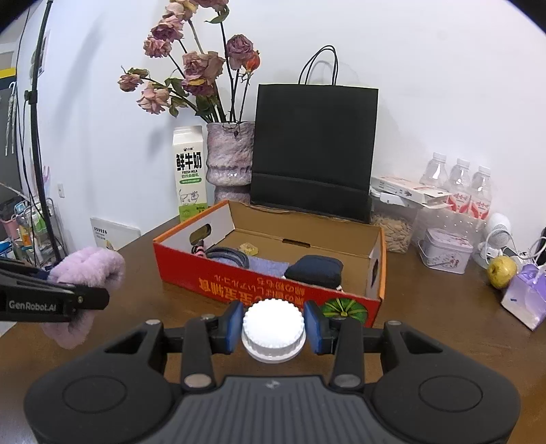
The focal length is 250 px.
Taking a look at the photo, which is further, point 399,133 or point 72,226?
point 72,226

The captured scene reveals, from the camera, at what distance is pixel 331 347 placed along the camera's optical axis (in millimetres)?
96

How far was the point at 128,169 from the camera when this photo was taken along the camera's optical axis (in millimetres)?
828

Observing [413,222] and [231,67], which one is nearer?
[231,67]

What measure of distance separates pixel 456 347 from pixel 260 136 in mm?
527

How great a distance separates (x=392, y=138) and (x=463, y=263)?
31.7 cm

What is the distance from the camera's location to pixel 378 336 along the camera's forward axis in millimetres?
88

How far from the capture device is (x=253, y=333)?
4.99 inches

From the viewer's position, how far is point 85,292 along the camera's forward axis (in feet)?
0.46

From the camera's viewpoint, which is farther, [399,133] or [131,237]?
[131,237]

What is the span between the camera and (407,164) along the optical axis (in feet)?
1.66

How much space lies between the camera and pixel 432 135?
1.488 ft

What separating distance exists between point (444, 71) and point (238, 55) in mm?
453

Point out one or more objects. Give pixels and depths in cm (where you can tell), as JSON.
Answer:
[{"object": "milk carton", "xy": [188, 173], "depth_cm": 54.7}, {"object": "tin", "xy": [445, 251], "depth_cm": 42.5}, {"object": "pouch", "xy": [315, 270], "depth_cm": 32.0}, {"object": "coiled cable", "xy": [227, 255]}, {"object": "vase", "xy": [229, 161], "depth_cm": 53.1}, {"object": "paper bag", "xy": [312, 150], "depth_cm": 47.3}]

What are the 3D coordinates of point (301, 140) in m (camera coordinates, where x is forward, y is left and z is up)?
(0.473, -0.055, 0.211)

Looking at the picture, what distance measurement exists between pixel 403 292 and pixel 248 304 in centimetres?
25.5

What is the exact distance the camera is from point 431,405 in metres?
0.04

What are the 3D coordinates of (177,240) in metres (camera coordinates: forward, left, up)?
(0.403, 0.160, 0.009)
